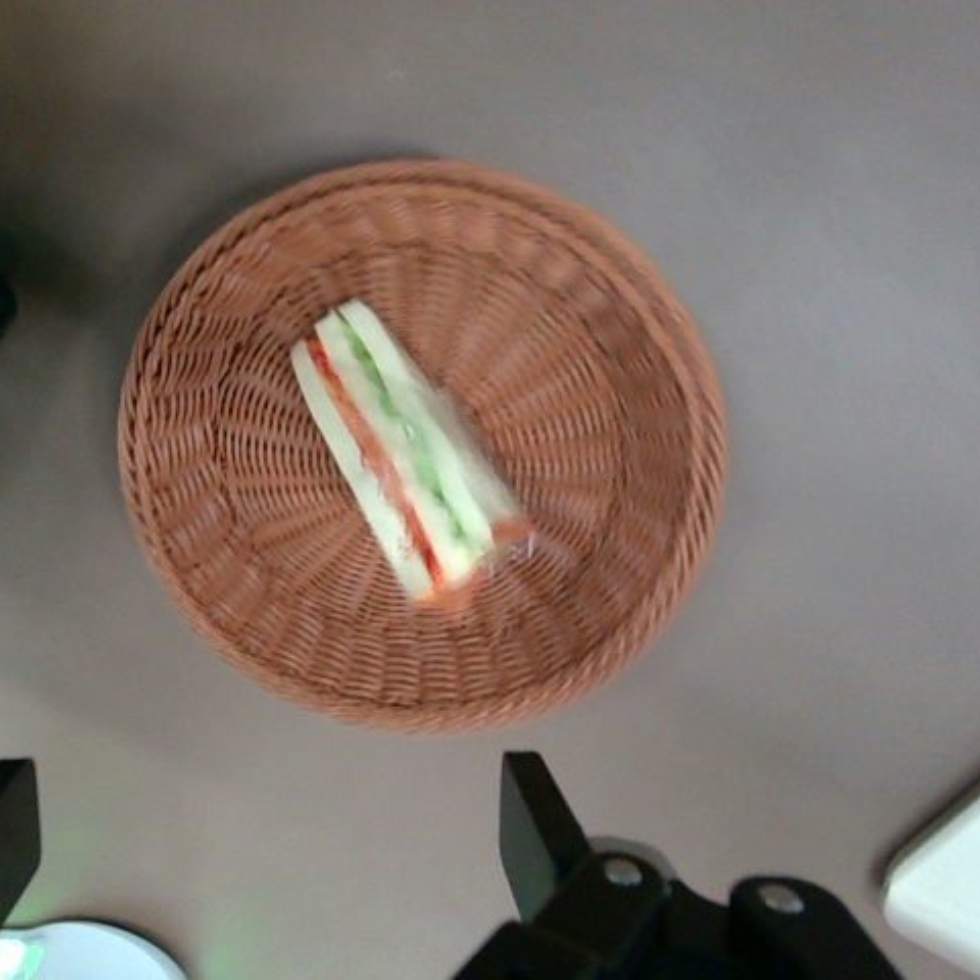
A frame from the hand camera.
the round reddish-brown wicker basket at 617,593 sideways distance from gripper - 0.138m to the right
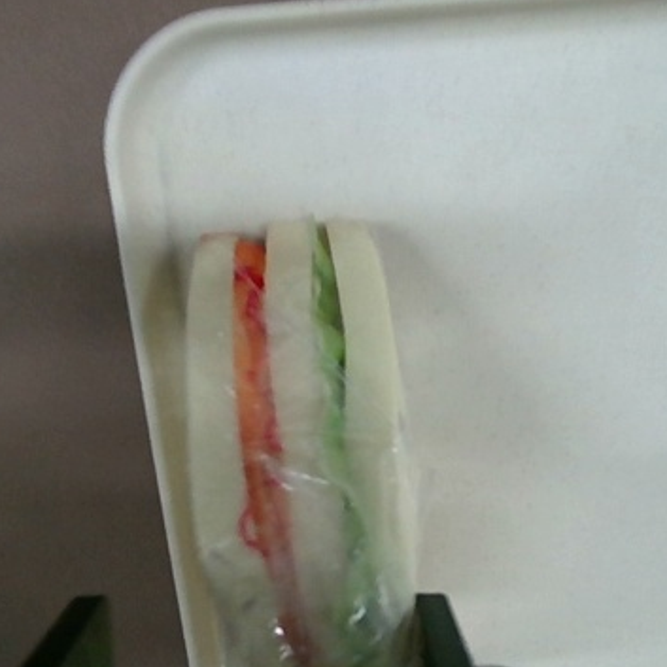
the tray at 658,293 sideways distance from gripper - 0.095m to the right
